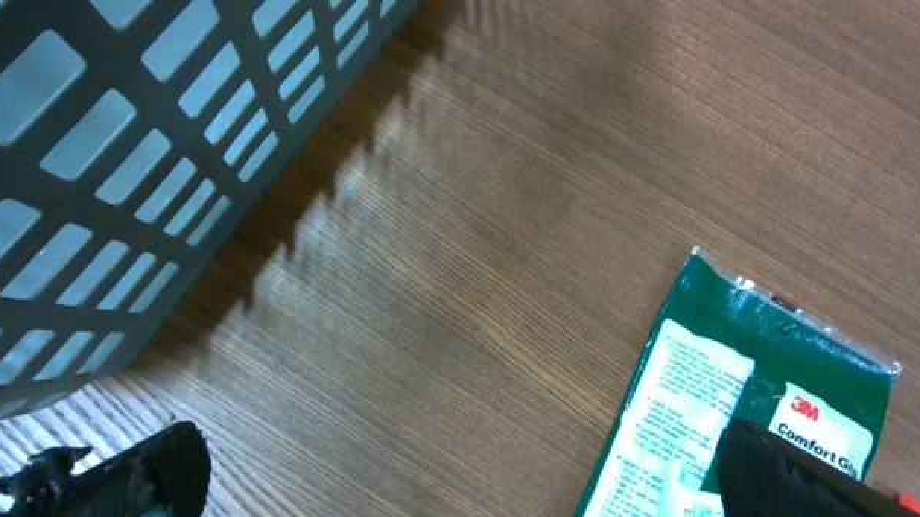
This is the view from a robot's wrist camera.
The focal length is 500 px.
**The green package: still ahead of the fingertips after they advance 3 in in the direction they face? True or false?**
true

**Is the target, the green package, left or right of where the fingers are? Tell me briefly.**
Going by the photo, right.

